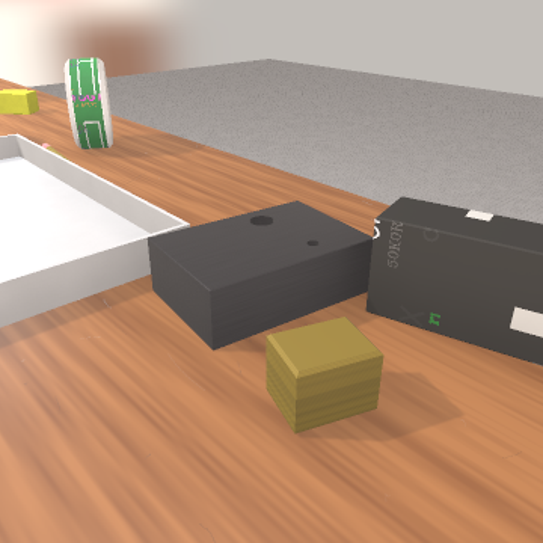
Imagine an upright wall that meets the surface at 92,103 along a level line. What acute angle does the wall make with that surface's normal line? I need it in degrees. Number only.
78
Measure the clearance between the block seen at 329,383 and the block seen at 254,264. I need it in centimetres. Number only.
4
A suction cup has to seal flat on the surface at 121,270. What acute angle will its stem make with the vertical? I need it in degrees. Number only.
90
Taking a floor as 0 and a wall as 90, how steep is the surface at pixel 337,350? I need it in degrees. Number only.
0
